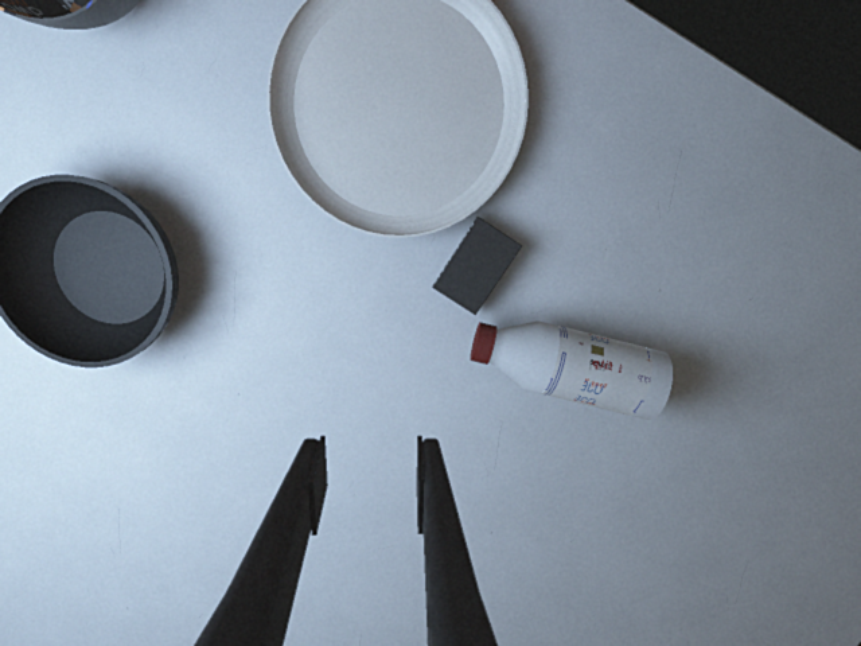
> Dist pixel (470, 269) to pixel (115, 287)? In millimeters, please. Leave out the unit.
285
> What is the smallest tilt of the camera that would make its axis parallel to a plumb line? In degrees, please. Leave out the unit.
13
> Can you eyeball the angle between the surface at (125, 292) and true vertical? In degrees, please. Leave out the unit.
90
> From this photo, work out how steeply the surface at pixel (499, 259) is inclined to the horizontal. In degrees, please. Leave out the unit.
0
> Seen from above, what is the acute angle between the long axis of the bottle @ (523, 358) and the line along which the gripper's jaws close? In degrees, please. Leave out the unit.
13
